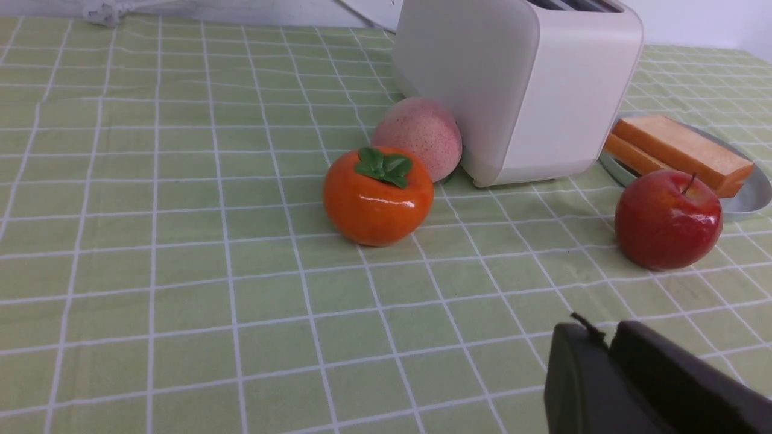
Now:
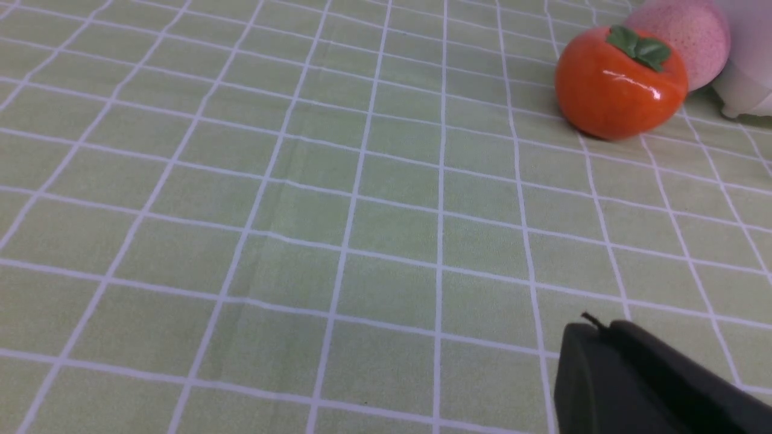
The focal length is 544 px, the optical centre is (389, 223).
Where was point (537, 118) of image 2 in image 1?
[317, 243]
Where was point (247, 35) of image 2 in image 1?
[4, 234]
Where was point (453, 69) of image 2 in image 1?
[231, 209]
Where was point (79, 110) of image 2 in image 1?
out of view
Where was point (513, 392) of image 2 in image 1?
out of view
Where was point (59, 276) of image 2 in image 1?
out of view
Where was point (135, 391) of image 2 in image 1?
out of view
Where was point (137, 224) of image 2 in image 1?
out of view
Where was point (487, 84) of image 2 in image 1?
[265, 218]
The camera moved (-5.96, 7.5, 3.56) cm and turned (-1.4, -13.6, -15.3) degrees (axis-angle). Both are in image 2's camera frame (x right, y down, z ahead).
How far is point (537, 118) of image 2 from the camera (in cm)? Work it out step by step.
In image 1: (317, 243)
Lens distortion: small
Corrected for the turn = (317, 243) rotated by (1.4, 13.6, 15.3) degrees = (444, 227)
Parallax in y = 227 - 118 = 109 px
Pixels from centre = 227 - 223 = 4 px
Depth = (focal length * move down - pixels from centre * move ahead) / parallax = (544 * 7.5 - 4 * 3.56) / 109 = (4080 - 14.24) / 109 = 4065.76 / 109 = 37.3 cm
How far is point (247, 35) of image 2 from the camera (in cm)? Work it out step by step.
In image 1: (4, 234)
Lens distortion: small
Corrected for the turn = (4, 234) rotated by (1.4, 13.6, 15.3) degrees = (182, 146)
Parallax in y = 146 - 35 = 111 px
Pixels from centre = 146 - 223 = -77 px
Depth = (focal length * move down - pixels from centre * move ahead) / parallax = (544 * 7.5 - (-77) * 3.56) / 111 = (4080 - (-274.12)) / 111 = 4354.12 / 111 = 39.2 cm
